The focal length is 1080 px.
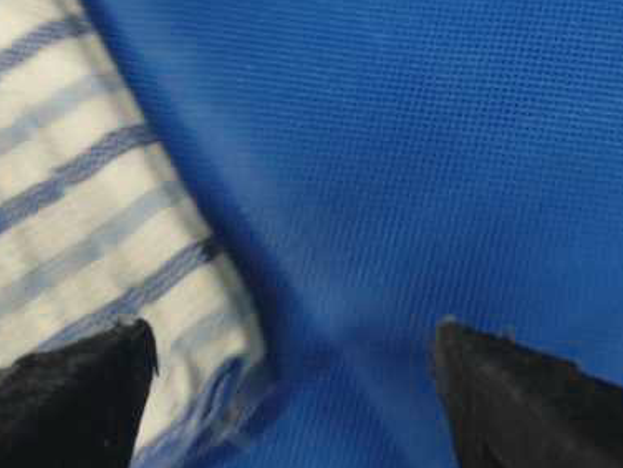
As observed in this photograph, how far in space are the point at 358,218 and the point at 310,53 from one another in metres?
0.035

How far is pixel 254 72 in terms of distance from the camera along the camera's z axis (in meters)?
0.215

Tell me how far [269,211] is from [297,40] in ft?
0.116

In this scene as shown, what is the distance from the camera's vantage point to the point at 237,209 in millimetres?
207

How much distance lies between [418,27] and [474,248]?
0.046 meters

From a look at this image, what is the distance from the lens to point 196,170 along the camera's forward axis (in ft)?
0.688

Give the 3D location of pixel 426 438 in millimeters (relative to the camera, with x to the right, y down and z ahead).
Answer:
(21, 38, 196)

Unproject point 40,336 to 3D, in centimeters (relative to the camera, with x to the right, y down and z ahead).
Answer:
(-5.0, 1.9, 19.8)

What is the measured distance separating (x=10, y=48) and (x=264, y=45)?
50 mm

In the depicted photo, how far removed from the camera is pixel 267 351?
20.0 centimetres

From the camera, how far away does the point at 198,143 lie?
8.31 inches

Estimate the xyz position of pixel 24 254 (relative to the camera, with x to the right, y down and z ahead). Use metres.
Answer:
(-0.054, 0.004, 0.203)

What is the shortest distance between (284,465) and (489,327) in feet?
0.150

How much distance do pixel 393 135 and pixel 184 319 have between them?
54mm

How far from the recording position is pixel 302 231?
205 millimetres

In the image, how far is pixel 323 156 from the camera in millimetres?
209

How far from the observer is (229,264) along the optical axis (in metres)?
0.202

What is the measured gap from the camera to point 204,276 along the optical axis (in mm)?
198
